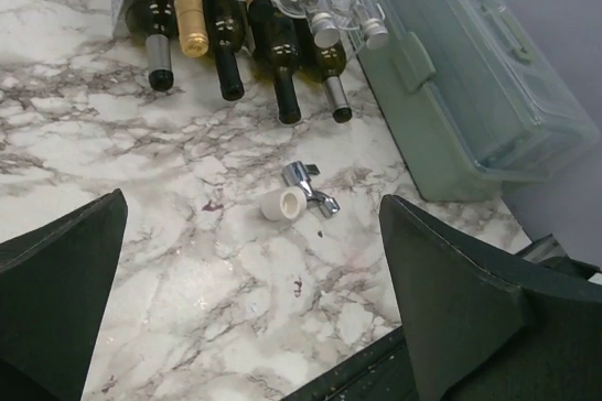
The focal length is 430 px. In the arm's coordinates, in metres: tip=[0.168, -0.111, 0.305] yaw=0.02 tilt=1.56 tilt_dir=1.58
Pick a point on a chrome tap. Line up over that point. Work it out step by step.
Chrome tap: pixel (296, 173)
Going straight down, the gripper lands at: (93, 372)
Error right in the picture ≈ 0.187 m
Error up in the picture ≈ 0.245 m
Picture right, in the arm's axes = (cos(yaw), sin(yaw)) = (cos(0.02), sin(0.02)) = (1.000, 0.020)
Picture up, in the arm's axes = (-sin(yaw), cos(yaw)) = (-0.020, 1.000)
Move = error right · picture right + error up · picture up = 0.187 · (1.000, 0.020) + 0.245 · (-0.020, 1.000) = (0.182, 0.249) m
Target = tip + move = (0.168, -0.111) + (0.182, 0.249) = (0.350, 0.138) m
Distance to move = √(0.182² + 0.249²) = 0.308 m
Lined up to begin with (within 0.02 m)? 0.308 ≥ 0.02, so no
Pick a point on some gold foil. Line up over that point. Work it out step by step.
Gold foil: pixel (187, 4)
Going straight down, the gripper lands at: (93, 372)
Error right in the picture ≈ -0.010 m, after correcting for the viewing angle (in raw pixels, the point is right of the landing spot)
Error up in the picture ≈ 0.320 m
Picture right, in the arm's axes = (cos(yaw), sin(yaw)) = (cos(0.02), sin(0.02)) = (1.000, 0.020)
Picture up, in the arm's axes = (-sin(yaw), cos(yaw)) = (-0.020, 1.000)
Move = error right · picture right + error up · picture up = -0.010 · (1.000, 0.020) + 0.320 · (-0.020, 1.000) = (-0.016, 0.320) m
Target = tip + move = (0.168, -0.111) + (-0.016, 0.320) = (0.152, 0.209) m
Distance to move = √((-0.016)² + 0.320²) = 0.320 m
Lined up to begin with (within 0.02 m)? 0.320 ≥ 0.02, so no
